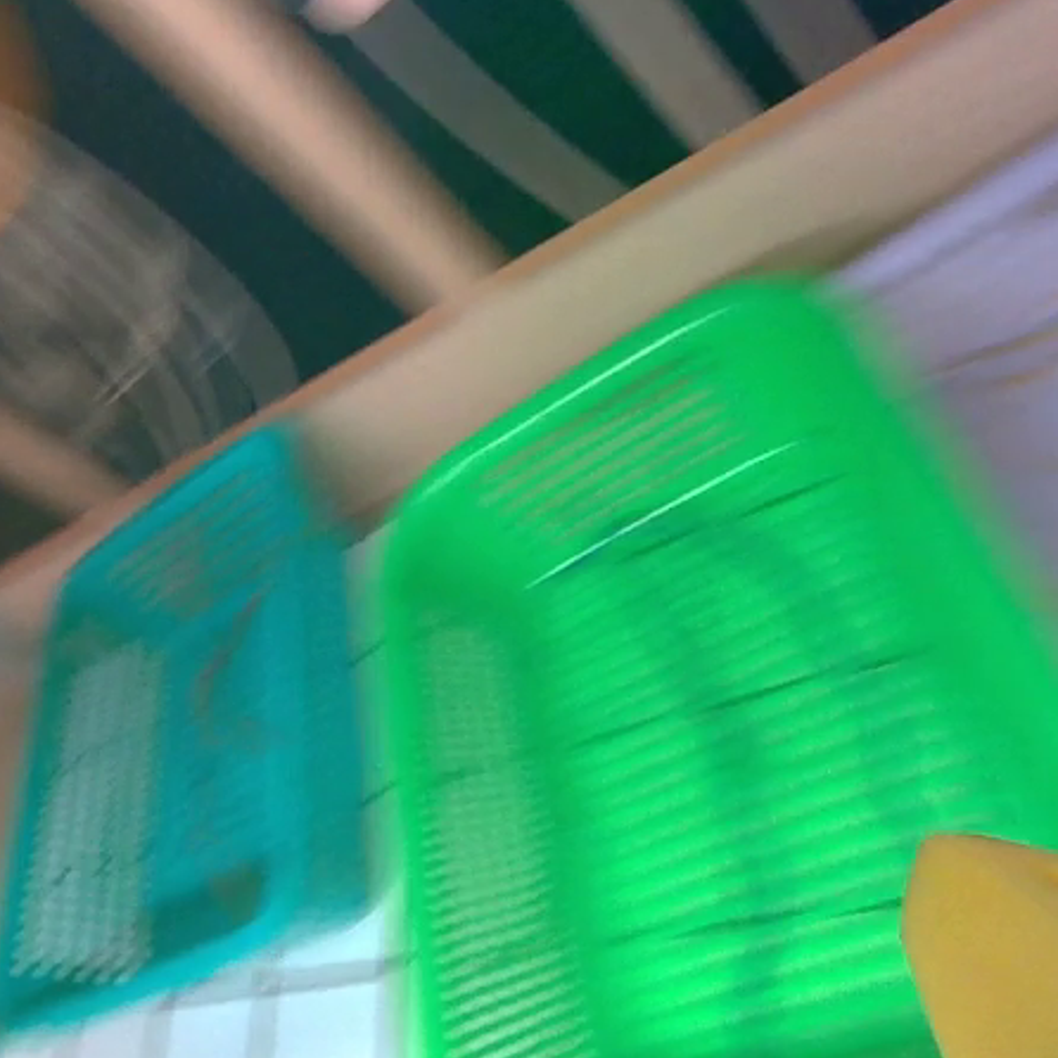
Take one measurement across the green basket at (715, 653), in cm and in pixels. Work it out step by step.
Real span ≈ 26.2 cm
Opposite edges: (419, 960), (1006, 575)
Span in pixels = √((1006 − 419)² + (960 − 575)²) = 702 px
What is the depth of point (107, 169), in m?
0.486
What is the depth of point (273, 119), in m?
0.461
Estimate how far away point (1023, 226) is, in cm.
39.8
